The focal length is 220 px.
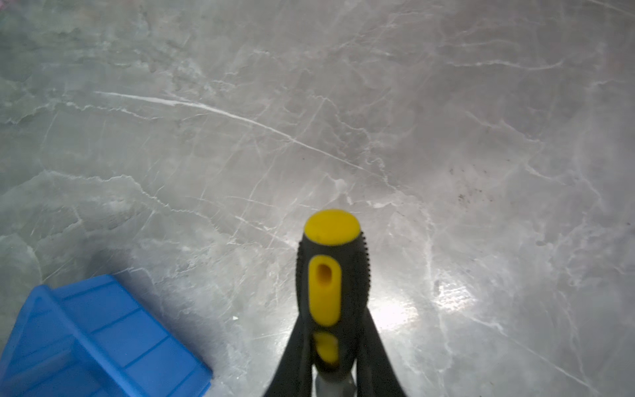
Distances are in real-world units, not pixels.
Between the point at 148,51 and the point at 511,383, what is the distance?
476 millimetres

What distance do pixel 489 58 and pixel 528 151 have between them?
78 mm

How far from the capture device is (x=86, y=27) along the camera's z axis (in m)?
0.281

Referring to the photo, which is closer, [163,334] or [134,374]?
[134,374]

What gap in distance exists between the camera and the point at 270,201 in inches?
8.96

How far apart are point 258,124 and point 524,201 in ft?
0.802

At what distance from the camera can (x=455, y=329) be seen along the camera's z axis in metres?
0.192

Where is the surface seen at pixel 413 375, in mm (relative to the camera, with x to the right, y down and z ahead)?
(80, 155, 200)

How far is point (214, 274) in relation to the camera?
24.4cm

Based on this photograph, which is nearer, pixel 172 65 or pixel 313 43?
pixel 313 43

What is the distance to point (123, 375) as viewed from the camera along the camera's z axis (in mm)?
200

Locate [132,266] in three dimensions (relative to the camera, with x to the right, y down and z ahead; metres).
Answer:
(-0.233, 0.084, 0.269)

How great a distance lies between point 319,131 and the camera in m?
0.215

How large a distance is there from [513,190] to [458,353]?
137mm

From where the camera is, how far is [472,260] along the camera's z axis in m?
0.188

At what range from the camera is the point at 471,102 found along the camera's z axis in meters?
0.186

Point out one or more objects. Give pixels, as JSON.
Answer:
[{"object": "screwdriver", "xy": [331, 261]}]
